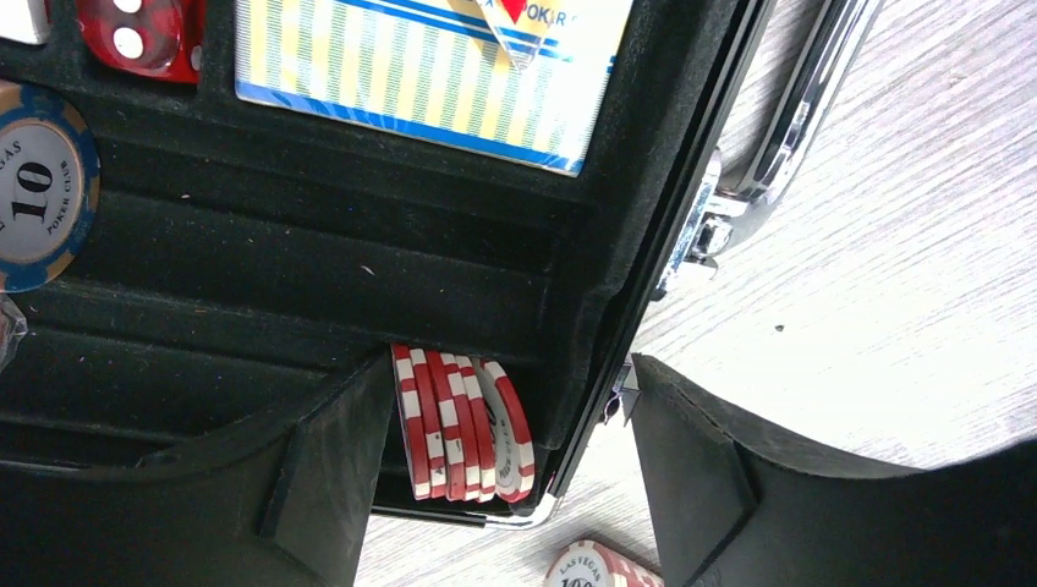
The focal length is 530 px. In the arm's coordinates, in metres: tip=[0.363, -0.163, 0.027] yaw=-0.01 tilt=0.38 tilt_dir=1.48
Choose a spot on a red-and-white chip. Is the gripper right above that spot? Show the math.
Red-and-white chip: pixel (512, 440)
Spot straight below the gripper: (507, 360)
Offset right in the picture ~ 0.000 m
Offset up in the picture ~ 0.001 m
Picture right, in the arm's axes = (cos(yaw), sin(yaw)) = (cos(-0.01), sin(-0.01)) = (1.000, -0.010)
Picture up, in the arm's axes = (-sin(yaw), cos(yaw)) = (0.010, 1.000)
Move = offset right * picture right + offset up * picture up = 0.000 * (1.000, -0.010) + 0.001 * (0.010, 1.000) = (0.000, 0.001) m
Goal = tip + move = (0.363, -0.163) + (0.000, 0.001) = (0.363, -0.162) m
Distance to move = sqrt(0.000**2 + 0.001**2) = 0.001 m
Lined up (within 0.02 m)? 0.001 < 0.02, so yes
